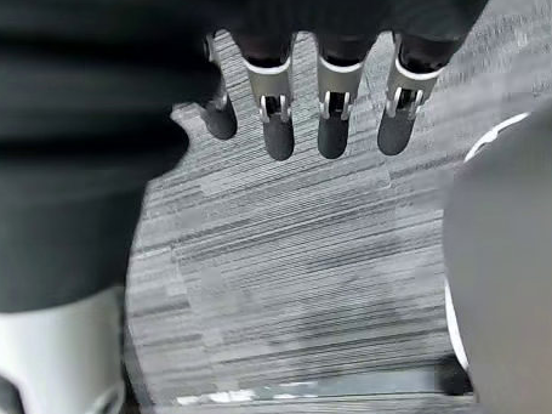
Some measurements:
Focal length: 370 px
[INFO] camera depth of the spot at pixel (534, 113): 10.7 cm
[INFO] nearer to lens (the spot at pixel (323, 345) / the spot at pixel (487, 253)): the spot at pixel (487, 253)
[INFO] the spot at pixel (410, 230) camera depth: 56.3 cm
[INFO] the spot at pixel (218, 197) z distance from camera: 71.9 cm
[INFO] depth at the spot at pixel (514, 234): 9.8 cm
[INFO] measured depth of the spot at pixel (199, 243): 73.9 cm
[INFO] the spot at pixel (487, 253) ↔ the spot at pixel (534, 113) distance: 4.4 cm
